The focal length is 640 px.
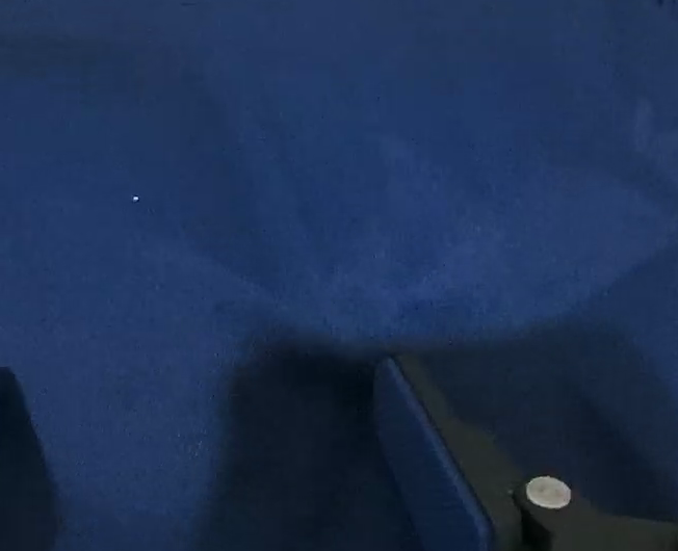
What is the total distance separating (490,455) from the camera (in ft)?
0.296

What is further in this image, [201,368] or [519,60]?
[519,60]

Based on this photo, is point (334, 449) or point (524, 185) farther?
point (524, 185)

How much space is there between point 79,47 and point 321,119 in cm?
7.0

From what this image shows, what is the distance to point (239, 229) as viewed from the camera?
0.430ft

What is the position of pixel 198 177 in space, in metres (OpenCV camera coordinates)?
(-0.030, -0.021, 0.135)

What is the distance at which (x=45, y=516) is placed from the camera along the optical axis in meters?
0.097

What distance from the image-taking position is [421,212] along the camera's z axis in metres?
0.144

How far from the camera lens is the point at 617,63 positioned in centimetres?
19.9

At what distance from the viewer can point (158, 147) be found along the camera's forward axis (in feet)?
0.450

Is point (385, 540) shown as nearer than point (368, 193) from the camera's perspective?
Yes

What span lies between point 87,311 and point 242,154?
1.98 inches

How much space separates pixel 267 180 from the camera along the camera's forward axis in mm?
139

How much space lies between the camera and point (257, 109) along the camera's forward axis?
149 mm

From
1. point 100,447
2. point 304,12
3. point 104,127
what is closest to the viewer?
point 100,447

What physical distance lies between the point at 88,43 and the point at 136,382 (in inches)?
3.92

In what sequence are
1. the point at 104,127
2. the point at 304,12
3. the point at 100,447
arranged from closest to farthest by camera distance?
the point at 100,447
the point at 104,127
the point at 304,12

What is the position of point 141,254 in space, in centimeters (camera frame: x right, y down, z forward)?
(-3.9, -0.4, 12.3)

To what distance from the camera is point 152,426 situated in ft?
0.353

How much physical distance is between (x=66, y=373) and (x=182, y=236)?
37 millimetres

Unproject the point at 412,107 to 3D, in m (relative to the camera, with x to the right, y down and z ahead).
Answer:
(0.020, -0.042, 0.161)

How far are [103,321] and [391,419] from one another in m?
0.056

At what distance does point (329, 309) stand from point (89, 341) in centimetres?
4.7
